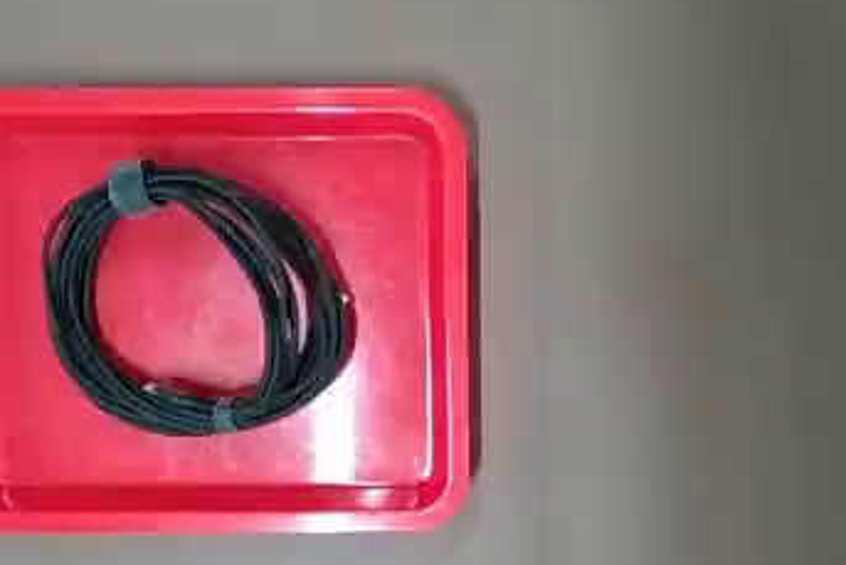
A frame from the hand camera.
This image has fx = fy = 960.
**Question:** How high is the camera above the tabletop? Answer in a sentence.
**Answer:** It's 59.8 cm up.

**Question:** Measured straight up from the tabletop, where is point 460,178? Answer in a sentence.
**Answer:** It's 1.8 cm up.

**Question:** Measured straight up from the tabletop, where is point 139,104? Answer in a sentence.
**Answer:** It's 2.5 cm up.

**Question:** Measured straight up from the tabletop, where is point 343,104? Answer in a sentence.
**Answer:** Its height is 2.4 cm.

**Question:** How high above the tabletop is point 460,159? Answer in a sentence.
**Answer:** Its height is 1.9 cm.

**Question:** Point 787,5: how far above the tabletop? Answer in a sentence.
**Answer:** Its height is 0.0 cm.

